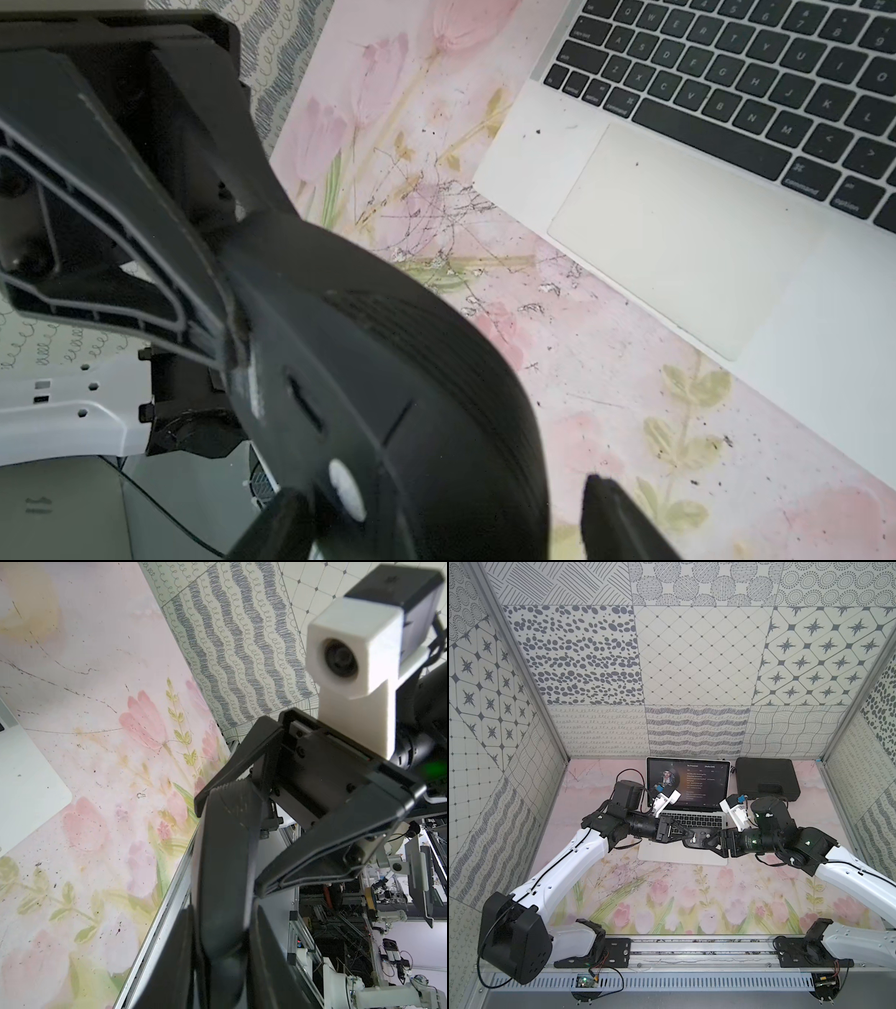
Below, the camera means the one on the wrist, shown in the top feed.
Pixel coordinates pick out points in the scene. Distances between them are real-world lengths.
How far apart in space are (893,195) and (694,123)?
3.98 inches

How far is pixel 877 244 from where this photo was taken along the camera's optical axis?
23.1cm

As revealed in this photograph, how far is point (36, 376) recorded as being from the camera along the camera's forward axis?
0.36m

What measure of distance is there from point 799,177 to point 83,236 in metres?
0.31

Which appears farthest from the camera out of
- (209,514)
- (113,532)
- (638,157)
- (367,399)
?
(113,532)

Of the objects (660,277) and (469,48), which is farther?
(469,48)

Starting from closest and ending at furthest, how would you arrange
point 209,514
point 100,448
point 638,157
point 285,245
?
point 285,245 < point 638,157 < point 100,448 < point 209,514

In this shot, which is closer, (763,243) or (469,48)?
(763,243)

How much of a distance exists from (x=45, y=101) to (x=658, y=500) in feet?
1.04

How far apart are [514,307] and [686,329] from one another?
0.12 metres

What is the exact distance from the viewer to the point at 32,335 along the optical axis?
61.7 cm

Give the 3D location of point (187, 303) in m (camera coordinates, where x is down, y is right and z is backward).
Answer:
(0.004, -0.055, -0.102)

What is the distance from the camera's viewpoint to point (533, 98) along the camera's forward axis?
1.209ft

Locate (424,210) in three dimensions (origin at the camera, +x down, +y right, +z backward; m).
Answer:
(-0.061, -0.022, -0.439)

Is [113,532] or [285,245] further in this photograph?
[113,532]

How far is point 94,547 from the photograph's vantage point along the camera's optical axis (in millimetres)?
657

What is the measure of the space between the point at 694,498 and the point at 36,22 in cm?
33.3

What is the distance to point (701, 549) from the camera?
0.27 meters

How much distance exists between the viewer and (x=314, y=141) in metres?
0.58

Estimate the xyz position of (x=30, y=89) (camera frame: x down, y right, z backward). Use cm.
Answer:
(-3.8, -9.0, -9.9)

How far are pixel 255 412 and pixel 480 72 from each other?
14.77 inches

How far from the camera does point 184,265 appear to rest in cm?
9.8

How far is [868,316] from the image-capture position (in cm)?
23.1
